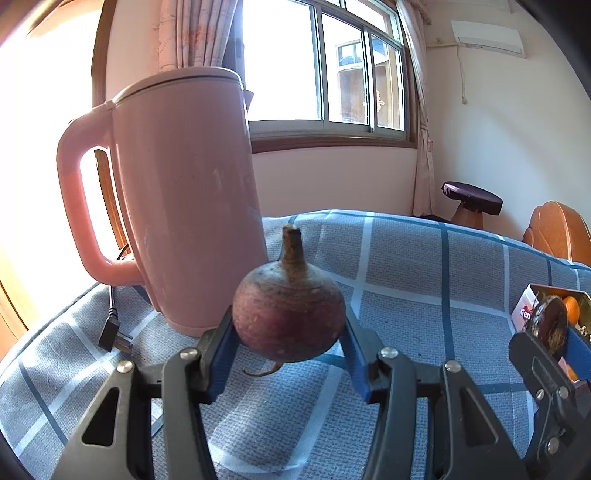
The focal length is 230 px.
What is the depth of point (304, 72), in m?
0.989
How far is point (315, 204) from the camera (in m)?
1.286
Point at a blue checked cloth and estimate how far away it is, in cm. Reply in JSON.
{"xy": [440, 290], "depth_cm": 21.5}
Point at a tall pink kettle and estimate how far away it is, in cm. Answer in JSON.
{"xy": [175, 132], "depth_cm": 12.5}
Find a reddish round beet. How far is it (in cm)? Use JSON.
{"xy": [288, 307], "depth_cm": 8.3}
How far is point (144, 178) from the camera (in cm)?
13.3
